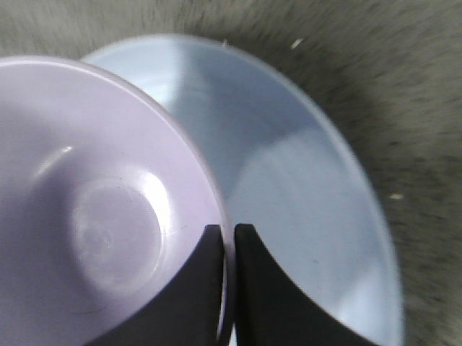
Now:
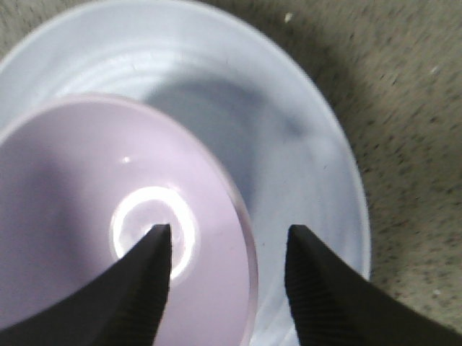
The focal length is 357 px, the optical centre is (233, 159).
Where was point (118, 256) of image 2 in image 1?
on the gripper
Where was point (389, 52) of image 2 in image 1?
[409, 70]
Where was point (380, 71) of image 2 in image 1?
[400, 92]
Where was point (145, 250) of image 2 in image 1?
on the gripper
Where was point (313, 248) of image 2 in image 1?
on the gripper
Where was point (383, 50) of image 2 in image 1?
[402, 69]
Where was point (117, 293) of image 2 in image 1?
on the gripper
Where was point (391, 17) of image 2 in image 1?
[409, 32]
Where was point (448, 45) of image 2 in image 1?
out of view
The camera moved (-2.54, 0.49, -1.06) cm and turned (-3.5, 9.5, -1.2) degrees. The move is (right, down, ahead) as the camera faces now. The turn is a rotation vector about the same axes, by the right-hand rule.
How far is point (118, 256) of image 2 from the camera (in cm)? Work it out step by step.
Match in image 1: it moves with the camera, so can't triangulate
Depth ≈ 9.2 cm
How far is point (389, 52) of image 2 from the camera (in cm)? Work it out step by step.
Match in image 1: (409, 70)
Lens distortion: small
Without the rotation = (409, 70) rotated by (3.5, -9.5, 1.2) degrees = (344, 56)
Parallax in x = 344 − 389 = -45 px
Pixels from centre = 344 − 233 = 111 px
Depth = (focal length × move right − pixels from centre × move ahead) / parallax = (357 × (-2.54) − 111 × (-1.06)) / (-45) = (-906.78 − (-117.66)) / (-45) = -789.12 / (-45) = 17.5 cm
